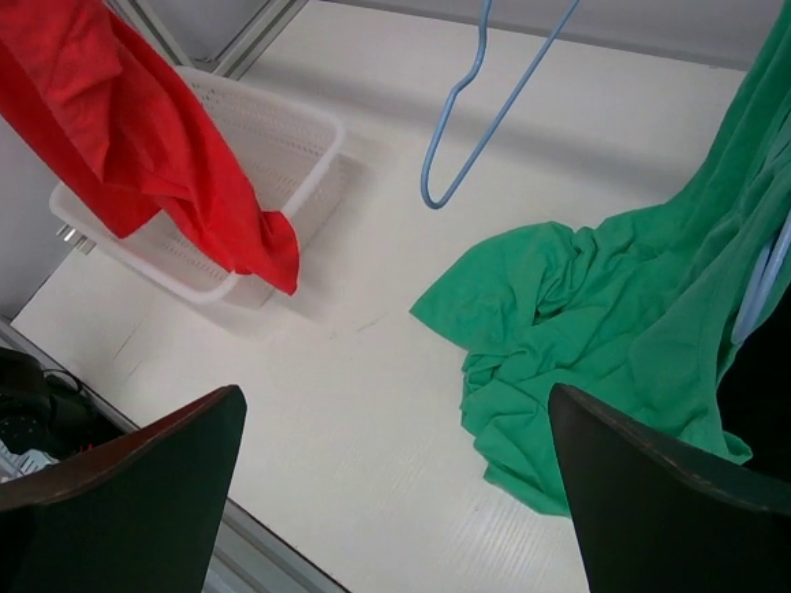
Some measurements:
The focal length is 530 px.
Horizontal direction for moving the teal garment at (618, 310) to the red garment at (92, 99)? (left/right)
Left.
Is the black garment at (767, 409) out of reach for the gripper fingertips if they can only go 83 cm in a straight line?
No.
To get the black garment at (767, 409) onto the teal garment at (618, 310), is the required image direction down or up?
Up.
